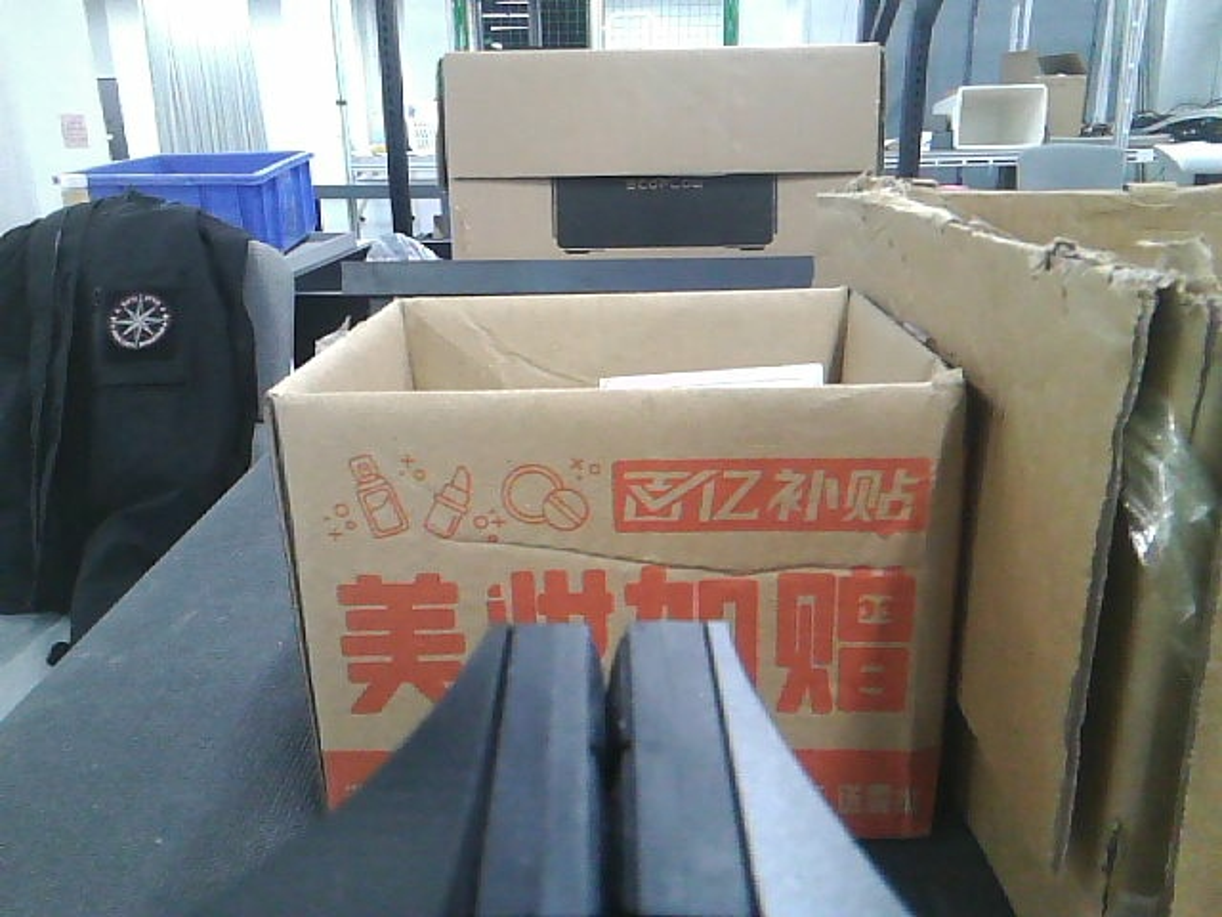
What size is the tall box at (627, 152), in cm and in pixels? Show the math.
True size ≈ 48.7 cm
Endpoints: (445, 155), (879, 149)
Size in the image = √((879 - 445)² + (155 - 149)²) = 434 px
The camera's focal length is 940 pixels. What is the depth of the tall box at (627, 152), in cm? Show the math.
Distance = focal length × true size / size in the image = 940 × 48.7 / 434 = 105.5 cm
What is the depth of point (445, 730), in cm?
8.3
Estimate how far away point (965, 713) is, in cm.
30.5
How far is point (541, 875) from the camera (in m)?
0.065
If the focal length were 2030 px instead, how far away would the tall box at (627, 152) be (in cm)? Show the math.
Distance = focal length × true size / size in the image = 2030 × 48.7 / 434 = 227.8 cm
